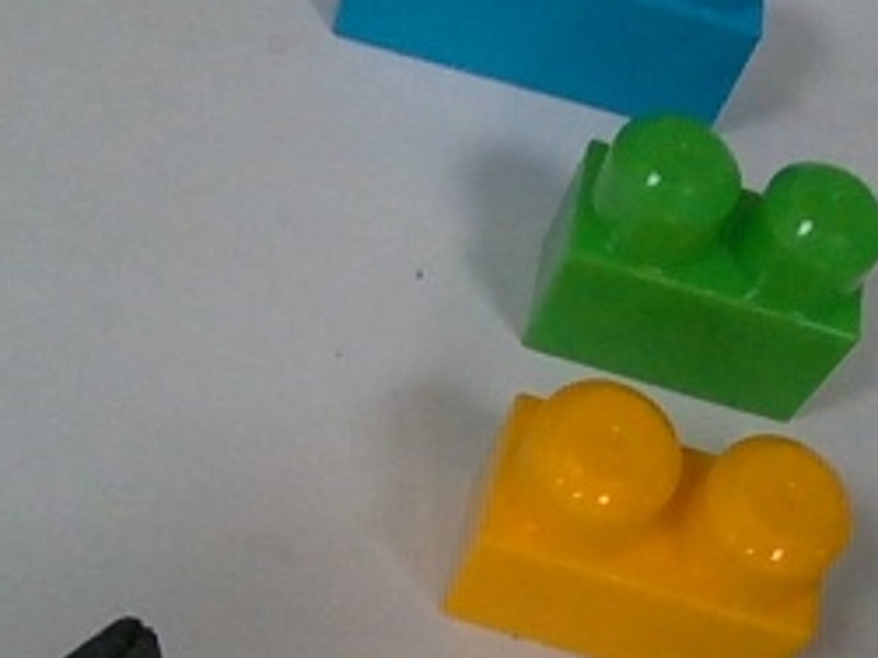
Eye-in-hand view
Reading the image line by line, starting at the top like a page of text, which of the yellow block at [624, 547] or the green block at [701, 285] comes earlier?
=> the green block
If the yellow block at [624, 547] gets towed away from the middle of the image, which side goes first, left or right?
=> right
